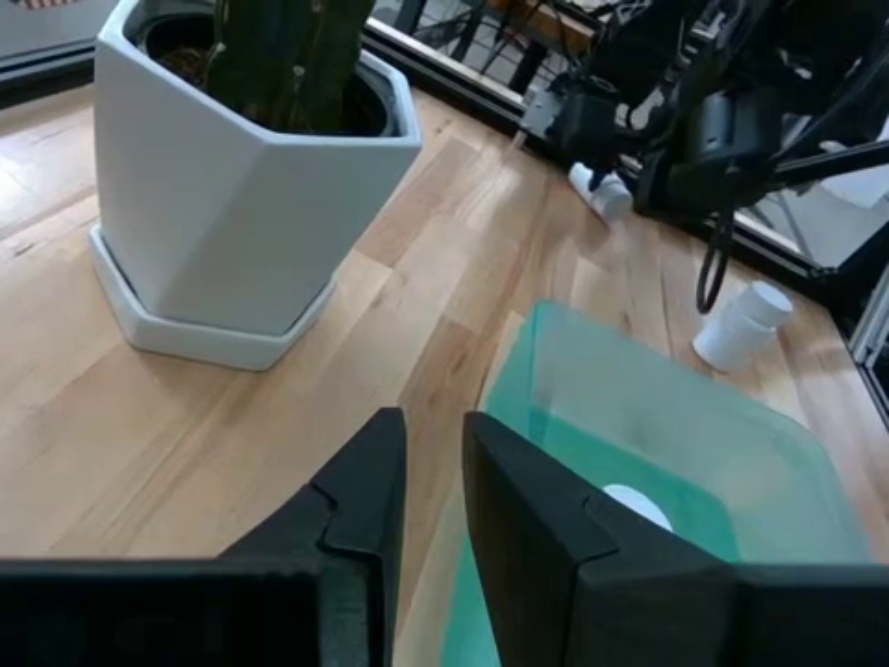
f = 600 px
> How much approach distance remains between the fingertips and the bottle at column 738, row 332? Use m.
0.342 m
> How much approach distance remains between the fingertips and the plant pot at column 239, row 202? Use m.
0.136 m
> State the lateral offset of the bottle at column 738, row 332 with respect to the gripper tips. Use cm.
Right 26.3 cm
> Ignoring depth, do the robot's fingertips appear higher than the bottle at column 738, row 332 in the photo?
No
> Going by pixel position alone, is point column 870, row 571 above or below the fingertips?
Below
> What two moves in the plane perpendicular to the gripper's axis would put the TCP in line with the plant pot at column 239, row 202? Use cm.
Left 6.6 cm and up 2.6 cm
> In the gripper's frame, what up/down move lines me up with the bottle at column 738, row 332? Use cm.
Down 9.8 cm
